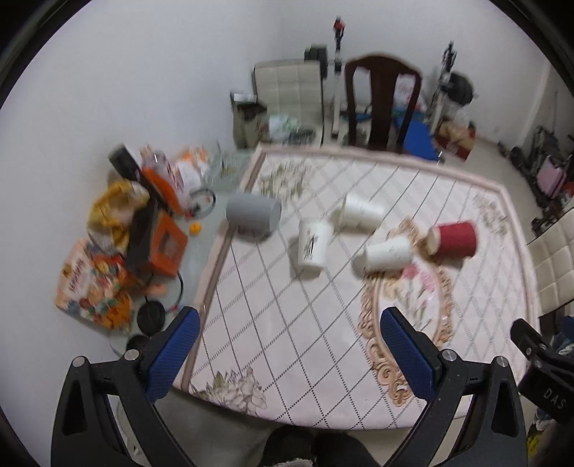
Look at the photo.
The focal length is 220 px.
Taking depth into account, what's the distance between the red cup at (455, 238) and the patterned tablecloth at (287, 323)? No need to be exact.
39 cm

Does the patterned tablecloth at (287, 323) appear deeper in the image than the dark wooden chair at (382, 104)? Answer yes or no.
no

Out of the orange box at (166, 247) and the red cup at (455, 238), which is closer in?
the red cup

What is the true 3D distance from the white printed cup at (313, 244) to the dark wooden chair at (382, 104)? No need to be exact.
101 cm

